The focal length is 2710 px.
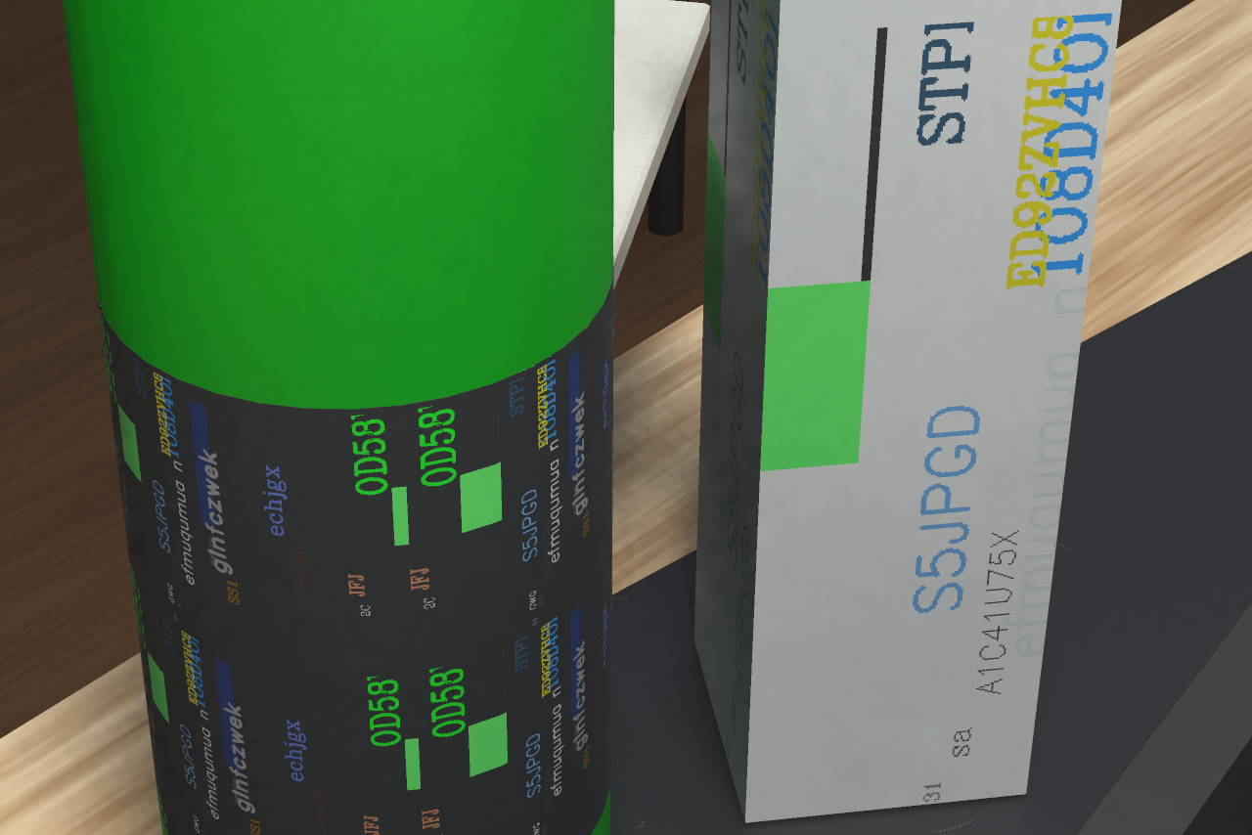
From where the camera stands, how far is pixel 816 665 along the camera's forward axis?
553 millimetres

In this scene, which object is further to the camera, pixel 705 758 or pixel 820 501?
pixel 705 758

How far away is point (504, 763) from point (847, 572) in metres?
0.09

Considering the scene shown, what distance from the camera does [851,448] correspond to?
1.717ft

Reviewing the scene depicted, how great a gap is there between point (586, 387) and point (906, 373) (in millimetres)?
85

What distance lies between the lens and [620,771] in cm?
58.9

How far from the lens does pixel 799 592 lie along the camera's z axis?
541mm

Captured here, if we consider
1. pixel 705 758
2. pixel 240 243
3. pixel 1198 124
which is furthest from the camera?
pixel 1198 124

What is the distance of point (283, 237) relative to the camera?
1.348 feet

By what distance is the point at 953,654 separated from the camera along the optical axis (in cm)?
55.7

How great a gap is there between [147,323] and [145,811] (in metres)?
0.18

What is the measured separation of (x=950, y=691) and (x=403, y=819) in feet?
0.45

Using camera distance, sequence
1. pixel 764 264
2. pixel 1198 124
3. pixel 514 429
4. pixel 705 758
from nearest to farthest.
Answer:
pixel 514 429
pixel 764 264
pixel 705 758
pixel 1198 124

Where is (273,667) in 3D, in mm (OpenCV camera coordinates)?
(-60, 42, 460)

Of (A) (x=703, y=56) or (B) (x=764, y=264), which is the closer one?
(B) (x=764, y=264)

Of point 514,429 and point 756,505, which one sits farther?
point 756,505

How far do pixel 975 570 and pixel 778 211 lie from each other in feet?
0.32

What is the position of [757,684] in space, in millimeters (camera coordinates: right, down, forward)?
(27, 55, 553)

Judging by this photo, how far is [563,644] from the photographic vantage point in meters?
0.48

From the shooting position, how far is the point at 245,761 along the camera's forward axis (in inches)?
18.75

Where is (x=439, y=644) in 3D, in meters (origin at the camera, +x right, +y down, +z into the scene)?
(-0.032, 0.038, 0.458)

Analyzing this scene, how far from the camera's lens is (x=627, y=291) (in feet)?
6.81

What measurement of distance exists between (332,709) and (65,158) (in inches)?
72.64
